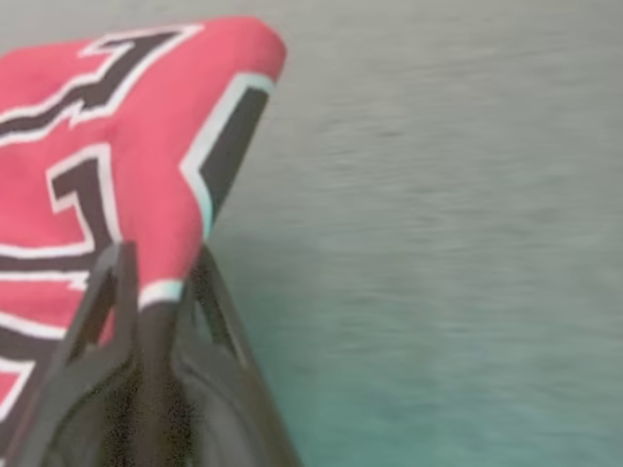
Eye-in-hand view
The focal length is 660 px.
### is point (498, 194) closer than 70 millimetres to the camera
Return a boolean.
false

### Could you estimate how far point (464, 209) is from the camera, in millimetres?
155 millimetres

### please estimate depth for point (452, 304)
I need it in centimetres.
14.1 centimetres

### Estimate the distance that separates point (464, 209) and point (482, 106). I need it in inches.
1.3 inches

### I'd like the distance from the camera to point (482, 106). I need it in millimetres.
175 millimetres

